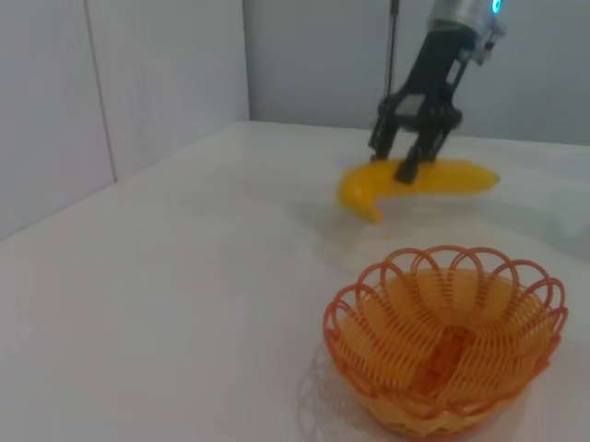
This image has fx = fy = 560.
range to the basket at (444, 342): 36.3 centimetres
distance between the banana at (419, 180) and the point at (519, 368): 23.6 centimetres
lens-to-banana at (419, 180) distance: 52.9 centimetres
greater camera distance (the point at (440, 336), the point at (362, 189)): The point at (362, 189)
